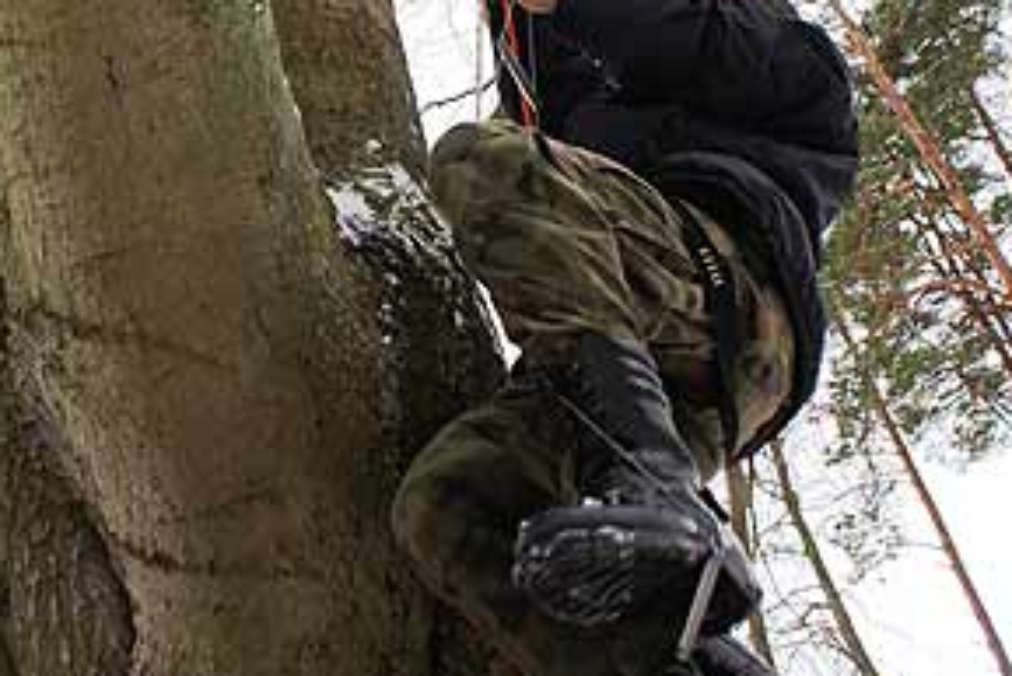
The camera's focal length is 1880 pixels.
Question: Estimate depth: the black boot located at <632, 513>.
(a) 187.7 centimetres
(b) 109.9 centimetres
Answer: a

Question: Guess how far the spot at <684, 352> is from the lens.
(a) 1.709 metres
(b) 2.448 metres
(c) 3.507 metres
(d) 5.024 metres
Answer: b

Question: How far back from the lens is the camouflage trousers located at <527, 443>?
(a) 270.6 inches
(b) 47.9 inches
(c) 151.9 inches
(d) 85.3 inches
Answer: d

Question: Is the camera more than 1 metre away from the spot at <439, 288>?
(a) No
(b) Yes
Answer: b

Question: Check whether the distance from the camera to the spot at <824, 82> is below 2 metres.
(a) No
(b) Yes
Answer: a

